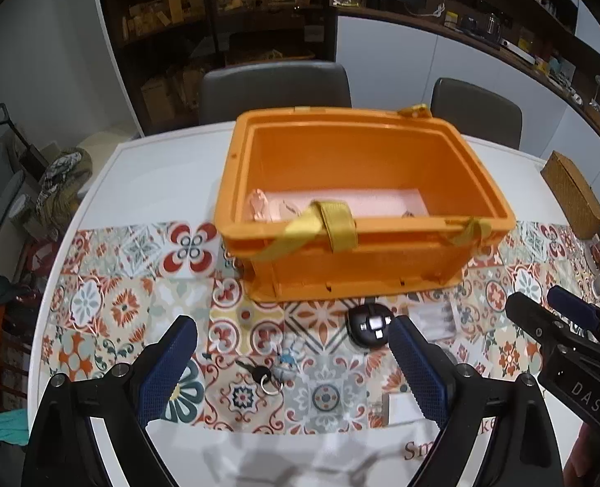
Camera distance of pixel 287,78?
approx. 20.4 in
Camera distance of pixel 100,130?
approx. 43.7 in
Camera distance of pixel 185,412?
approx. 8.7 in
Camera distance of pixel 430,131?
approx. 11.6 in
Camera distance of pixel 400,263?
approx. 10.1 in
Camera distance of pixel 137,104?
approx. 32.5 in
